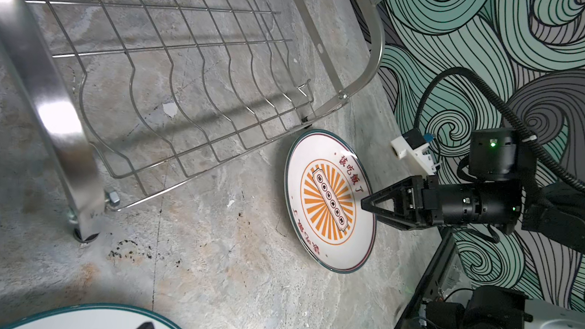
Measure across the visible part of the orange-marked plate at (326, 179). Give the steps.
Physical size ≈ 20.0 cm
Opposite edges: (316, 130), (341, 272)
Size in the image = √((341 − 316)² + (272 − 130)²) = 144 px
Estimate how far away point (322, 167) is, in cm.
39.5
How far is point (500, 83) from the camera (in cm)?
54.7
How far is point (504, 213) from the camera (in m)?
0.335
